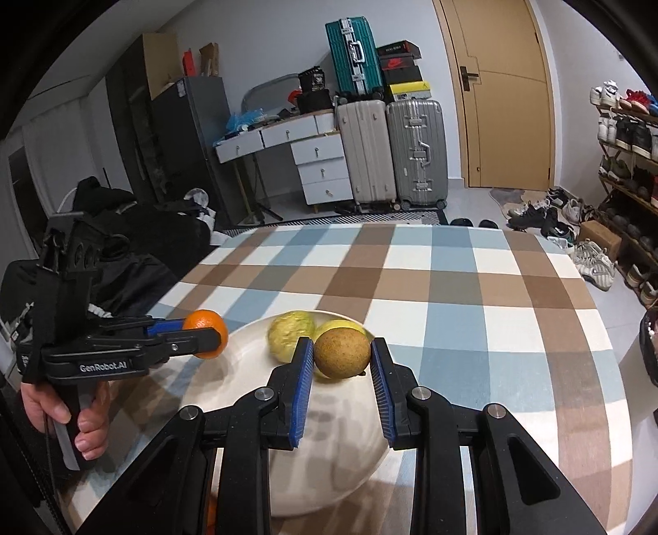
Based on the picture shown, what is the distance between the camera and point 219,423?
0.064m

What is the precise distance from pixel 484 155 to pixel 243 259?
6.956 feet

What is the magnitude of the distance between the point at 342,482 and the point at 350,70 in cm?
180.0

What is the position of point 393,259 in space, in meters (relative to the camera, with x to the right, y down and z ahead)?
(0.075, -0.037, 0.362)

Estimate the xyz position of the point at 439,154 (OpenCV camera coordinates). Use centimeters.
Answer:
(61.5, -82.0, 134.9)

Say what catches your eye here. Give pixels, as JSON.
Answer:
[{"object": "wooden door", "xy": [506, 94]}]

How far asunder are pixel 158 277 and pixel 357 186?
1404 mm

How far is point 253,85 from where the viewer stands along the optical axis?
1620 mm

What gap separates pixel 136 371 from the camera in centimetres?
10.8

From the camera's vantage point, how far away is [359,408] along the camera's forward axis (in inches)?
7.43

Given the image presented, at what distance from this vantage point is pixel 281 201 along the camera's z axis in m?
2.273

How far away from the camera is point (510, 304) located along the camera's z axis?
0.803ft

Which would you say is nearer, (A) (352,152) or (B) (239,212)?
(A) (352,152)

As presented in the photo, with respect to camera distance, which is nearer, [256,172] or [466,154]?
[466,154]

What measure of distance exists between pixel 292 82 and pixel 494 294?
219.3cm

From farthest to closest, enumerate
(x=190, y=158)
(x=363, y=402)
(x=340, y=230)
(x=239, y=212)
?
1. (x=239, y=212)
2. (x=190, y=158)
3. (x=340, y=230)
4. (x=363, y=402)

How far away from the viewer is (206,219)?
0.800 meters

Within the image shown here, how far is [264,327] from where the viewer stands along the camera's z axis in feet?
0.863
